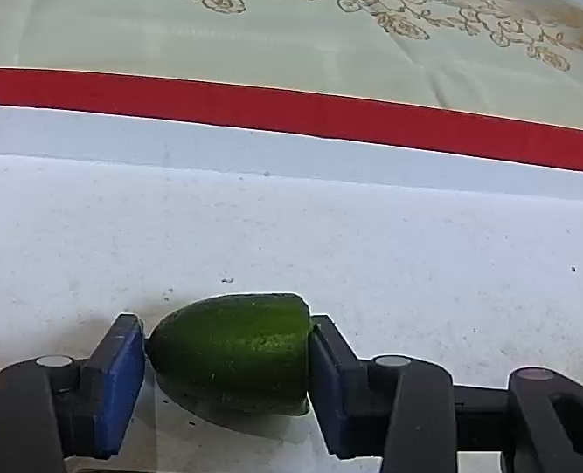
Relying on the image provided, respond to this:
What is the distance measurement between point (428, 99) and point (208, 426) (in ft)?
0.731

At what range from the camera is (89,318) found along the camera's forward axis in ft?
0.585

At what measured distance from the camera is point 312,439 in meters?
0.169

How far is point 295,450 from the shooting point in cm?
16.6

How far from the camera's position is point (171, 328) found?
145 mm

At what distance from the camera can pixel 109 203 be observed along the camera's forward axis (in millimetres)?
212

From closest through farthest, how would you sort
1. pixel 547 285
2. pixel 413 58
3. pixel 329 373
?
pixel 329 373
pixel 547 285
pixel 413 58

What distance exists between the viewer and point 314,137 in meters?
0.238

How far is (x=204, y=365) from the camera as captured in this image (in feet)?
0.458

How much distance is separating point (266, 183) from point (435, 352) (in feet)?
0.285

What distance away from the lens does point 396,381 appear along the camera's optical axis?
0.104 m

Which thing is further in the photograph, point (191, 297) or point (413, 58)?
point (413, 58)

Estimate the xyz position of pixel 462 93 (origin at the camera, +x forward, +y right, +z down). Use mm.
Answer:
(343, 95, -76)

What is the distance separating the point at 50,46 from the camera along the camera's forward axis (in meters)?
0.278

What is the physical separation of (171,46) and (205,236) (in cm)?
13.3

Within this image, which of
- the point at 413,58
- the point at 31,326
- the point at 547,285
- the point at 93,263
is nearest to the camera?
the point at 31,326

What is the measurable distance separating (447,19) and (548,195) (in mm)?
199

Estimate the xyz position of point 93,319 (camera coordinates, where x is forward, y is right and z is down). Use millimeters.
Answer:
(179, -55, 24)

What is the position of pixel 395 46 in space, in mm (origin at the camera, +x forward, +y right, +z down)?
(369, 62, -110)

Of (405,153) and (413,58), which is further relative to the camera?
(413,58)

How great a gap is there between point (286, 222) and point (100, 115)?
0.074 meters

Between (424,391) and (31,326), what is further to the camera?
(31,326)

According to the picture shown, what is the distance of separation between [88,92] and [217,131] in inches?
1.86
